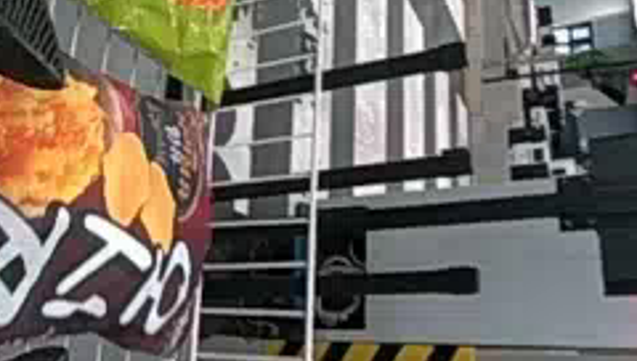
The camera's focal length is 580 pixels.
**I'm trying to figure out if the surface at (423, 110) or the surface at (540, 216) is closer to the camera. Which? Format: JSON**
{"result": "surface at (540, 216)"}

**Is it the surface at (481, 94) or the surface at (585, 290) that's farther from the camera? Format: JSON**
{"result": "surface at (481, 94)"}

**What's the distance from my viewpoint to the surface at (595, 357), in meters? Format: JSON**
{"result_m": 1.78}

